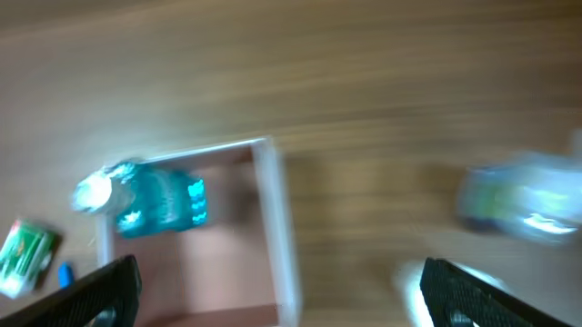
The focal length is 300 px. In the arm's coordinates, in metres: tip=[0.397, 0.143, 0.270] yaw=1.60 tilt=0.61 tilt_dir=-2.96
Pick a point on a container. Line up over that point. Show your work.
Container: at (219, 267)
Going straight down, the gripper lands at: (313, 228)
Error right in the picture ≈ -0.122 m
Error up in the picture ≈ -0.051 m
Picture right, in the arm's axes = (cos(yaw), sin(yaw)) = (cos(1.60), sin(1.60)) = (-0.029, 1.000)
Picture up, in the arm's axes = (-sin(yaw), cos(yaw)) = (-1.000, -0.029)
Move = error right · picture right + error up · picture up = -0.122 · (-0.029, 1.000) + (-0.051) · (-1.000, -0.029) = (0.055, -0.121) m
Goal = tip + move = (0.397, 0.143) + (0.055, -0.121) = (0.452, 0.022) m
Length of the move = √(0.055² + (-0.121)²) = 0.133 m
Lined up to begin with (within 0.02 m)? 0.133 ≥ 0.02, so no
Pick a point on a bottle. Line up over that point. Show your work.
Bottle: at (152, 196)
Going straight down, the gripper lands at: (313, 228)
Error right in the picture ≈ -0.148 m
Error up in the picture ≈ 0.032 m
Picture right, in the arm's axes = (cos(yaw), sin(yaw)) = (cos(1.60), sin(1.60)) = (-0.029, 1.000)
Picture up, in the arm's axes = (-sin(yaw), cos(yaw)) = (-1.000, -0.029)
Move = error right · picture right + error up · picture up = -0.148 · (-0.029, 1.000) + 0.032 · (-1.000, -0.029) = (-0.028, -0.149) m
Goal = tip + move = (0.397, 0.143) + (-0.028, -0.149) = (0.369, -0.006) m
Length of the move = √((-0.028)² + (-0.149)²) = 0.152 m
Lined up to begin with (within 0.02 m)? 0.152 ≥ 0.02, so no
